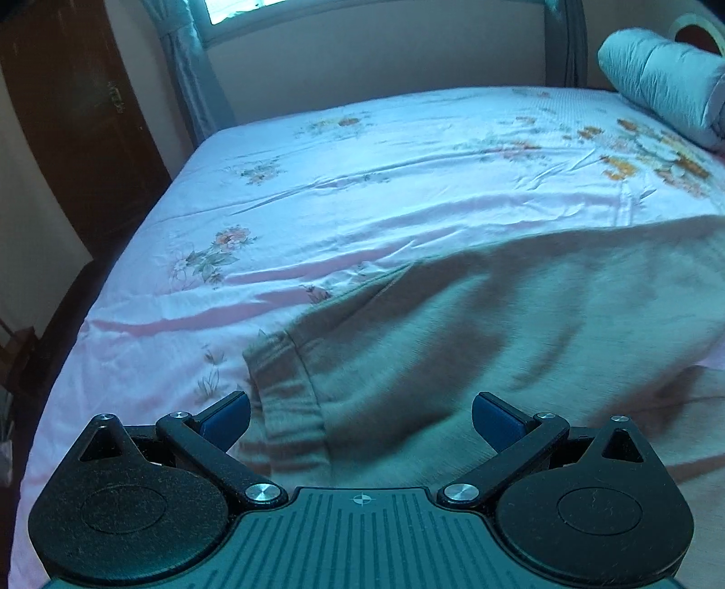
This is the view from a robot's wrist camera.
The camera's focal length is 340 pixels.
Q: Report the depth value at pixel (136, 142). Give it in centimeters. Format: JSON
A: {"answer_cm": 124.3}
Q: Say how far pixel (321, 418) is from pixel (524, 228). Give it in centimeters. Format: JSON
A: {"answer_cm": 30.4}
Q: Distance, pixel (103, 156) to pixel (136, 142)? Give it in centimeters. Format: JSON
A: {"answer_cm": 23.8}
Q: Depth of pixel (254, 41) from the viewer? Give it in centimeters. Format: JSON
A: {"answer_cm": 104.2}
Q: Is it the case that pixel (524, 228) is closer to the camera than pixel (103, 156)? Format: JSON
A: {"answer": true}
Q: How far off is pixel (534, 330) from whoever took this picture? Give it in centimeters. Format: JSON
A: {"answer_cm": 26.0}
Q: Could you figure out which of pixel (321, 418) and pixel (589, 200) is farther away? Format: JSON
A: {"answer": "pixel (589, 200)"}
